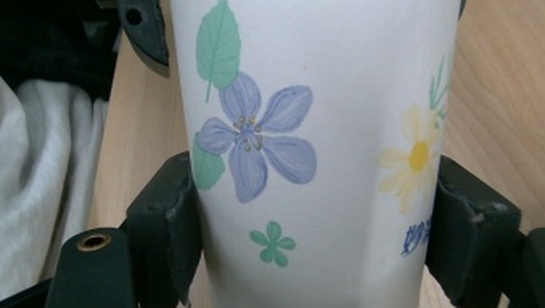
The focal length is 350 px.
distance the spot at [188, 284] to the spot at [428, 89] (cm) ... 6.3
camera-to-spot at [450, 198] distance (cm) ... 7.4
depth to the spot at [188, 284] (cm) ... 7.7
